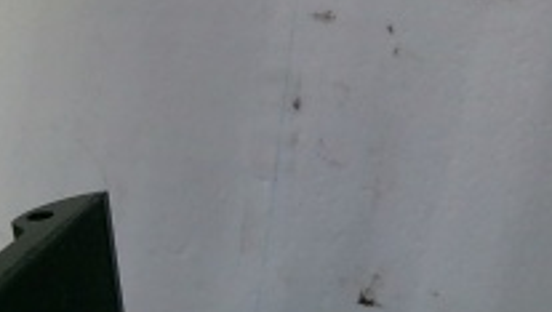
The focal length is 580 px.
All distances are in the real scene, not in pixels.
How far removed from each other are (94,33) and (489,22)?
0.458 ft

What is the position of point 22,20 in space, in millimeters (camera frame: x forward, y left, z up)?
(223, 91, 49)

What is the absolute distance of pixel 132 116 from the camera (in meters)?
0.219

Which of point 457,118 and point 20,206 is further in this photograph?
point 20,206

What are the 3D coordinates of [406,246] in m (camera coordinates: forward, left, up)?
(0.206, -0.048, -0.033)

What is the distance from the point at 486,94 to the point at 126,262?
0.146 meters

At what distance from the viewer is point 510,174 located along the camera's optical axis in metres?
0.199

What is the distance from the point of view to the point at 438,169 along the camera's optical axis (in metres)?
0.203

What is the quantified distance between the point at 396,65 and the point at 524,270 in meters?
0.087

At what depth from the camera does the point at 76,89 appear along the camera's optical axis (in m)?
0.221

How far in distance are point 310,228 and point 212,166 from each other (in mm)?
42

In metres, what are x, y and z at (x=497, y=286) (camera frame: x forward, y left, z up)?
(0.202, -0.081, -0.048)

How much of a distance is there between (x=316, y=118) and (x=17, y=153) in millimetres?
113

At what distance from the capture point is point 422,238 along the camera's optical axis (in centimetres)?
20.5

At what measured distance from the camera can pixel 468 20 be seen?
0.198m

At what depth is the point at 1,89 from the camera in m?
0.226

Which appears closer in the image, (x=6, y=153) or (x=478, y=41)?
(x=478, y=41)

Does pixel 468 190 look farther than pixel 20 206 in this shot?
No

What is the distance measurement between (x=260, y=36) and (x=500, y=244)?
0.114 metres

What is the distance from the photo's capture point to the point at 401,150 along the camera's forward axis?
0.205 m

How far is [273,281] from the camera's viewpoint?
0.215 metres
